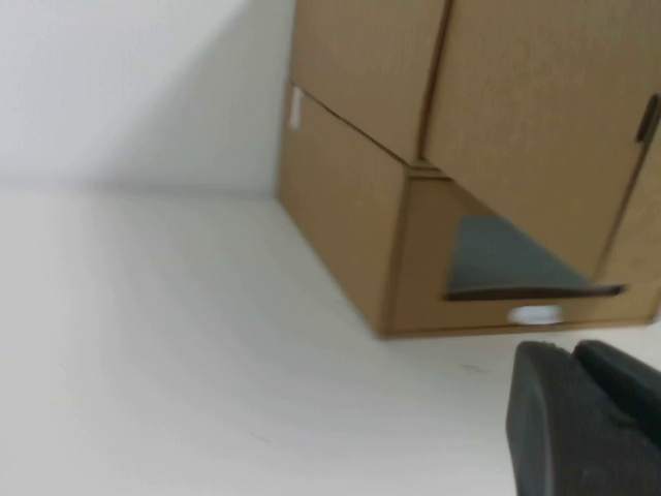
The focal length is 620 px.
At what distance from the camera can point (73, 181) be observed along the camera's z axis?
0.676 metres

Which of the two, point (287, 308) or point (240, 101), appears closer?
point (287, 308)

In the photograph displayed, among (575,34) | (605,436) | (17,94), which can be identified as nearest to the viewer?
(605,436)

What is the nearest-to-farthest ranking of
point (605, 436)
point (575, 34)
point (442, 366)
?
1. point (605, 436)
2. point (575, 34)
3. point (442, 366)

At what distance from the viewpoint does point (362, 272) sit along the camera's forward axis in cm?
51.0

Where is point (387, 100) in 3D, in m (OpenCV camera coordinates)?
(0.048, -0.117, 0.473)

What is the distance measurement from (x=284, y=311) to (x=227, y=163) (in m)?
0.276

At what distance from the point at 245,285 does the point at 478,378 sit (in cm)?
20.8

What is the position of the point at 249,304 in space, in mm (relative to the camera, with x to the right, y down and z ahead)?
(-60, 39, 501)

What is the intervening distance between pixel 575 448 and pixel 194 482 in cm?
28.6

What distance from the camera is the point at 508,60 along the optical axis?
0.351m

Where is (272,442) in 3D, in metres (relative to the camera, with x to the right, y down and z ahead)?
(-0.029, 0.105, 0.354)

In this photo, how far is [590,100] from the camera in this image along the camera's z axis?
0.296 m

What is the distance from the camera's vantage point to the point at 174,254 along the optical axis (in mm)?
573

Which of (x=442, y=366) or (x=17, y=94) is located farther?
(x=17, y=94)

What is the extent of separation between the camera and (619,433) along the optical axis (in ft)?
0.251

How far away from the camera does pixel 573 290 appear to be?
1.711 ft

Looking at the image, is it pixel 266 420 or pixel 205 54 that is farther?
pixel 205 54

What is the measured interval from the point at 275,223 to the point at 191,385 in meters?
0.302

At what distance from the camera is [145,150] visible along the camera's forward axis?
0.682 meters

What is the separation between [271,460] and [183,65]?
458mm

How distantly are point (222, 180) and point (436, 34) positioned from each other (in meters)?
0.369

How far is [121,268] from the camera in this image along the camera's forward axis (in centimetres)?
53.7
